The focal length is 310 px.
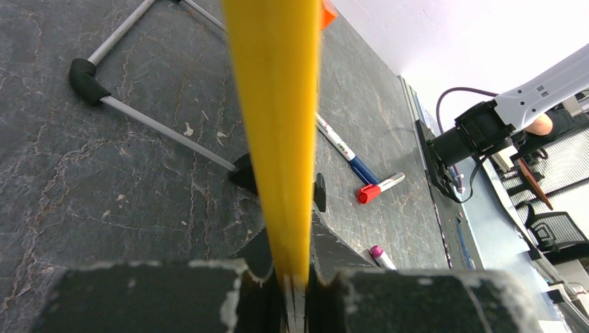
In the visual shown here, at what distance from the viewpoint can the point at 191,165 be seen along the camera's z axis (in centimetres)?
18.6

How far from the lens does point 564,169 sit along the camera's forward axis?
3395mm

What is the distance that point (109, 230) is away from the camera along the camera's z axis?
137 millimetres

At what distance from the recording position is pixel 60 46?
0.543 ft

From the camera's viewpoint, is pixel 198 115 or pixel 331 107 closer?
pixel 198 115

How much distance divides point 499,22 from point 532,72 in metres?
0.19

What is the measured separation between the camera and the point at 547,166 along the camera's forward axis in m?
3.49

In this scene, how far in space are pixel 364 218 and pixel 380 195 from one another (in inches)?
2.34

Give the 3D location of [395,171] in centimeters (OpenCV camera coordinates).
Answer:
(14.0, 0.7, 41.8)

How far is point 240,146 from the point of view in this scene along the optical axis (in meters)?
0.23

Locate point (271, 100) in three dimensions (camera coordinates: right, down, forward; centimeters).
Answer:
(-0.3, -0.9, 4.0)

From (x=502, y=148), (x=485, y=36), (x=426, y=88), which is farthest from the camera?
(x=426, y=88)

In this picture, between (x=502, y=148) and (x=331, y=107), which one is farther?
(x=502, y=148)

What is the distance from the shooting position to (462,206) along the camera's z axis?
22.44 inches

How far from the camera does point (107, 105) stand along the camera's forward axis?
16.7 cm

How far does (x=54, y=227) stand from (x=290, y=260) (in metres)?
0.12

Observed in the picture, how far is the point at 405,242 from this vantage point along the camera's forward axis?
0.33 m

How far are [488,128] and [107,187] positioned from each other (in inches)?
21.83

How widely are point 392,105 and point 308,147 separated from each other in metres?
0.59

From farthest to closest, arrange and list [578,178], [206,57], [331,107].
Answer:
[578,178] > [331,107] > [206,57]

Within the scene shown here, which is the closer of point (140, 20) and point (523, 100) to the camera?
point (140, 20)

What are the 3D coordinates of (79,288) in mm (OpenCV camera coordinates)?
(-23, 13, 33)

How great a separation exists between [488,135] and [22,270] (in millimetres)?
588
